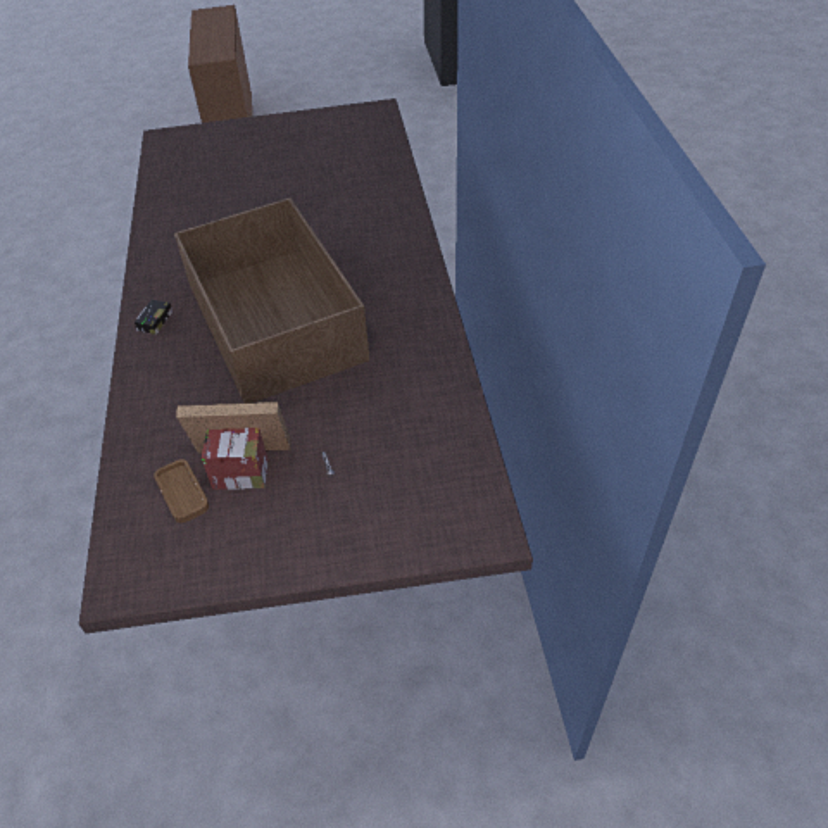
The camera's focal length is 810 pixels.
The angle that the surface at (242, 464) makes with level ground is 88 degrees.
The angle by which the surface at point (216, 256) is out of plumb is 0 degrees.
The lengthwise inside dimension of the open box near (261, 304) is 313 mm.
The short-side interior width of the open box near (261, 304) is 199 mm.
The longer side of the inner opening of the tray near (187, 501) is 89 mm.
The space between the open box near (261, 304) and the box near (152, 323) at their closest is 45 mm.
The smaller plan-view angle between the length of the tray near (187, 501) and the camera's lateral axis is 59 degrees.
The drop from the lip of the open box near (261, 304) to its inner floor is 109 mm.
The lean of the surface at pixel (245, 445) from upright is 90 degrees.
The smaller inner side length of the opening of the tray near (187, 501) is 41 mm.
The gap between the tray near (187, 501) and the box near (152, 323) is 295 mm.
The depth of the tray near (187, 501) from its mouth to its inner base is 8 mm.
